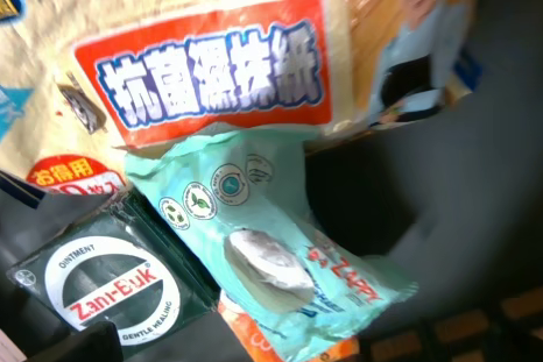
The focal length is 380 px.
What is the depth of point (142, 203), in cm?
15.1
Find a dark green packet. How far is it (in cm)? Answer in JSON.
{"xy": [115, 272], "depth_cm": 15.5}
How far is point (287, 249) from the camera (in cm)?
13.9
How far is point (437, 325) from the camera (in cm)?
20.6
